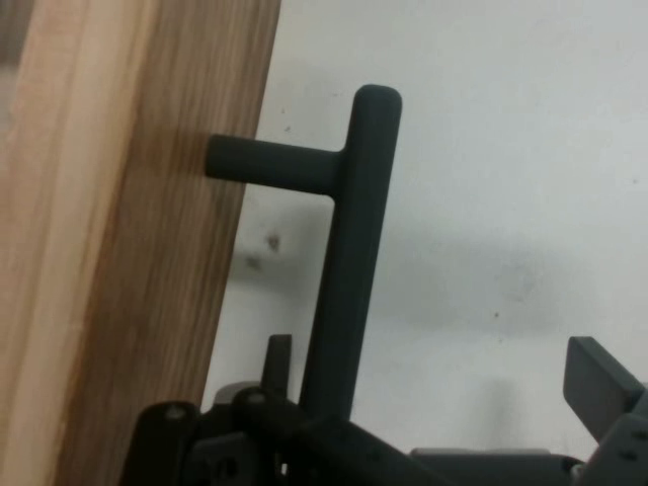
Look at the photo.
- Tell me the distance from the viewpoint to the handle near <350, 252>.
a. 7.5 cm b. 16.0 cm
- b
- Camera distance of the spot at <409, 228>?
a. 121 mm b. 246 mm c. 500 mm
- b
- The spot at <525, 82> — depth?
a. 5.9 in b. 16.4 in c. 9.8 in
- c
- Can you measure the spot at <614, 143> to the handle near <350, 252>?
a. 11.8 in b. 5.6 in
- b
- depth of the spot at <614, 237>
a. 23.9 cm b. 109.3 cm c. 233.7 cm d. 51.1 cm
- a
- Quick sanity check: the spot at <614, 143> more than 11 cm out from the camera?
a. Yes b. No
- a
